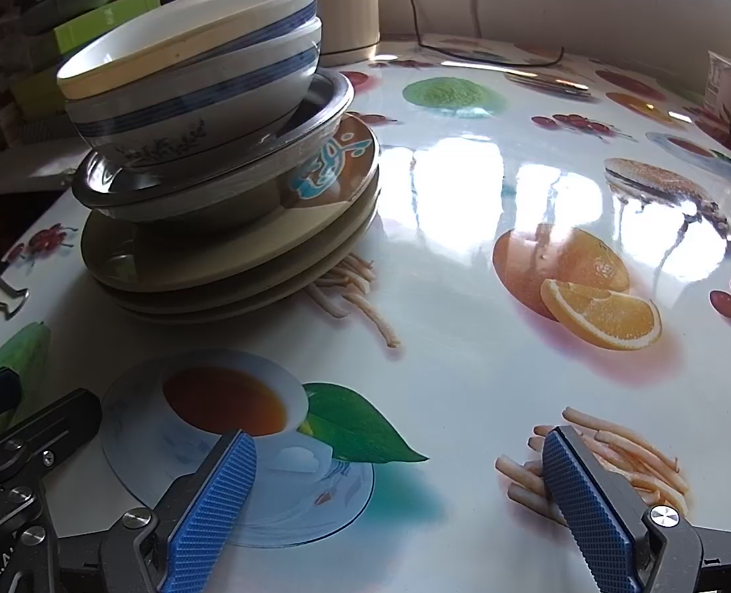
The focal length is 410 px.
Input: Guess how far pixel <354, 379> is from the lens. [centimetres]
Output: Estimated at 13.5 cm.
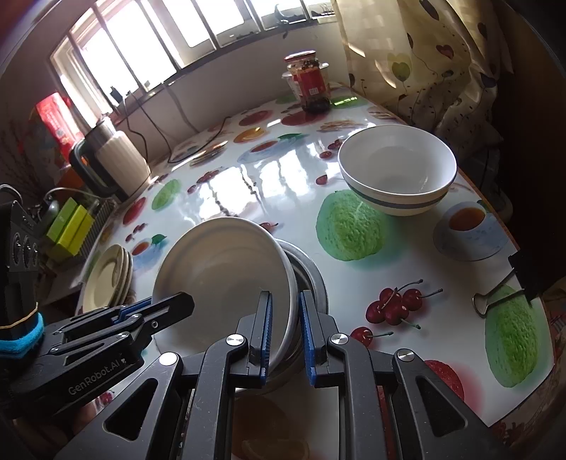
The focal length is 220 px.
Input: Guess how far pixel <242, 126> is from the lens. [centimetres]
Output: Estimated at 48.7 cm.
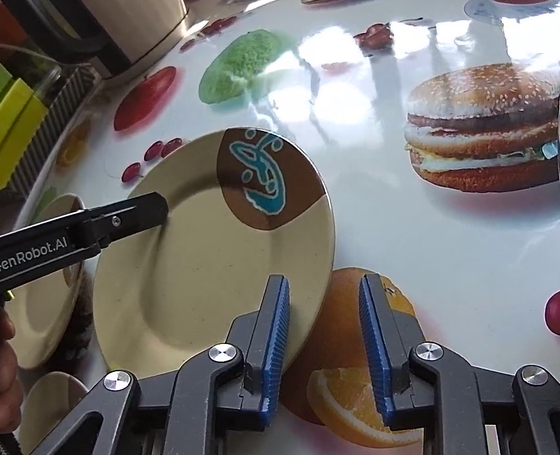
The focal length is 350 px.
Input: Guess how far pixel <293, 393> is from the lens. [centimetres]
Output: Estimated at 13.1 cm.
